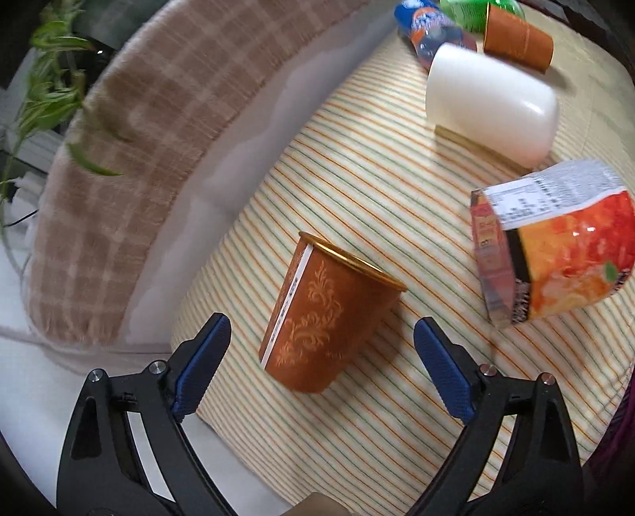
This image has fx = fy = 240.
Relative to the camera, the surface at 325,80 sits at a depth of 9.6 inches.
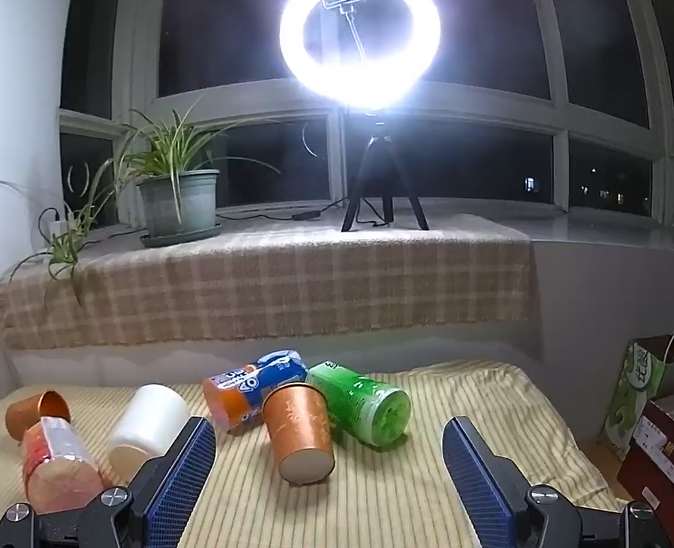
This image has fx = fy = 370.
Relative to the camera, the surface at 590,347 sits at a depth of 22.0 inches.
